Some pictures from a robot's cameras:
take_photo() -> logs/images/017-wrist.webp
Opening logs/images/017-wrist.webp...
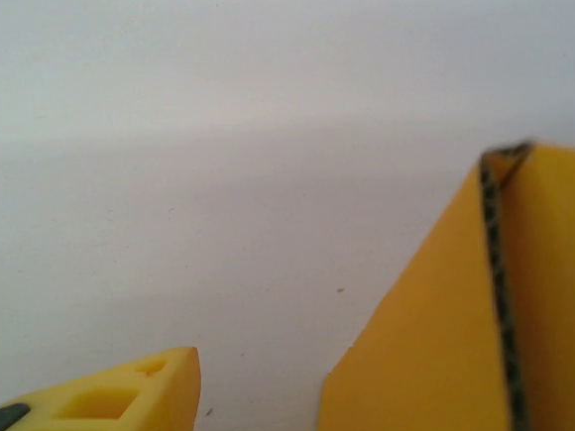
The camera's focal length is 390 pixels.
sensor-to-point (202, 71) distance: 8.0 inches.
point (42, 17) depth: 8.7 inches.
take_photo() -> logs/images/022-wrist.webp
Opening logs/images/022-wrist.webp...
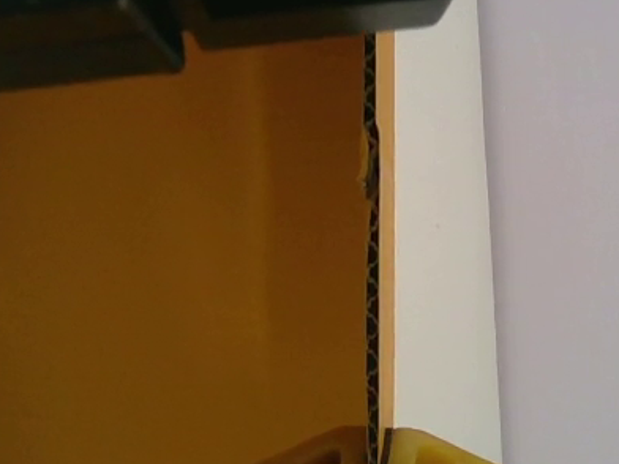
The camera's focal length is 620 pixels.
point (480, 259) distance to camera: 18.4 inches.
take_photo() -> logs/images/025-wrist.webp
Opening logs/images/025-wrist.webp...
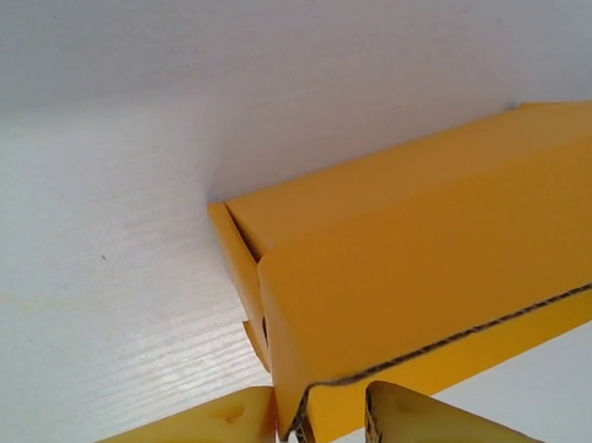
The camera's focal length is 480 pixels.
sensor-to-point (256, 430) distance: 2.9 inches.
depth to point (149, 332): 8.0 inches.
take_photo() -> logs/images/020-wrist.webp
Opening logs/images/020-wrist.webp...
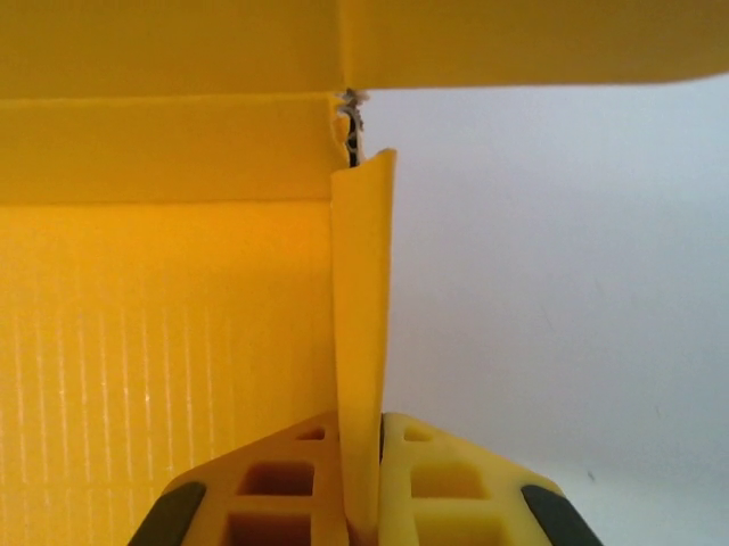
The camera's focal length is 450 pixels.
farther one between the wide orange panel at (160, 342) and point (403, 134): Point (403, 134).
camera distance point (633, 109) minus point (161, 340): 1.0 inches.
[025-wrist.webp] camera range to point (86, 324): 7.7 inches.
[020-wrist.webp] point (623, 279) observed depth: 5.9 inches.
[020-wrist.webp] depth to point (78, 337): 5.3 inches.
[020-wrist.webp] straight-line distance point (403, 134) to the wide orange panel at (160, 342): 4.5 inches.
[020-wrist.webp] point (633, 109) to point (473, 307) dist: 3.7 inches.
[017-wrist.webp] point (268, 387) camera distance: 4.7 inches.
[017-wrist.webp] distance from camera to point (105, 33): 8.5 inches.
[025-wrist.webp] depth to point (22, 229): 7.2 inches.
